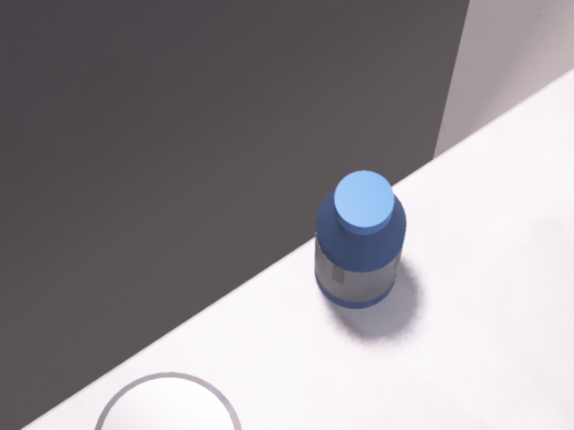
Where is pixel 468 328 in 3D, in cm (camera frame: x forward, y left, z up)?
(88.9, -10.3, -6.4)

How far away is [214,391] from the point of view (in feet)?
2.517

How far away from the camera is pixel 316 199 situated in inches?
55.93

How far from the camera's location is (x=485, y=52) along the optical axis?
5.691ft

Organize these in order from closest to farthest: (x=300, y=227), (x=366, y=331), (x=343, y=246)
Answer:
(x=343, y=246) → (x=366, y=331) → (x=300, y=227)

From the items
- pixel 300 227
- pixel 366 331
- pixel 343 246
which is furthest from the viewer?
pixel 300 227

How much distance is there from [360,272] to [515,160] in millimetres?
150

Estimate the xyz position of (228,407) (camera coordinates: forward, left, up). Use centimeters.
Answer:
(76.5, 2.9, -9.4)

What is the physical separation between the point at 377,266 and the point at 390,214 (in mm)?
42

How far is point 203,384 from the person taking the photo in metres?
0.768

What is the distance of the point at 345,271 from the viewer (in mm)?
828

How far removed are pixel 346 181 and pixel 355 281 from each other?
0.244 ft

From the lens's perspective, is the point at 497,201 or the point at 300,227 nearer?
the point at 497,201

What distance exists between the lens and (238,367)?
88.2 centimetres

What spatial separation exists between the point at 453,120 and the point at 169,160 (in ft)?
2.126

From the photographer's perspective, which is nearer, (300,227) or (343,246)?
(343,246)

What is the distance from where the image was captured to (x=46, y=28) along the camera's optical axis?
845 millimetres

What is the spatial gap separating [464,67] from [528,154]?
32.19 inches

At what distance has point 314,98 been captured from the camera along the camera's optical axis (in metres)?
1.194

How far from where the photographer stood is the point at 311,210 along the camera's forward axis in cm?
144.3

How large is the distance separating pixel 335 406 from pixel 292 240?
61.9 centimetres

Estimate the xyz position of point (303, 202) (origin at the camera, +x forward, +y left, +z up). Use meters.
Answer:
(1.406, -0.015, 0.011)
